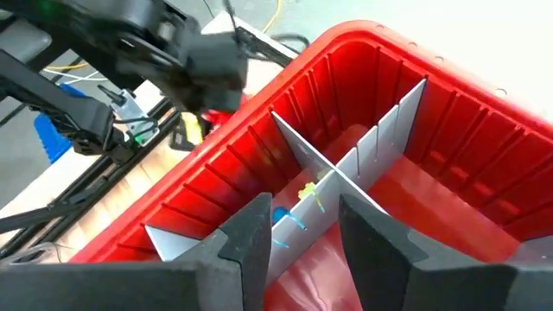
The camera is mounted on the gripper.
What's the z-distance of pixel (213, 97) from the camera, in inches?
Roughly 15.3 in.

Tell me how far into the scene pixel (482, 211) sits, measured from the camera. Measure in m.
Roughly 0.364 m.

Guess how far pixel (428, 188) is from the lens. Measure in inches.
Roughly 15.7 in.

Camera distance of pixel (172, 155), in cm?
Roughly 57.9 cm.

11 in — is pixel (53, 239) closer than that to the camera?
No.

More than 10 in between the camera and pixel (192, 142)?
Yes.

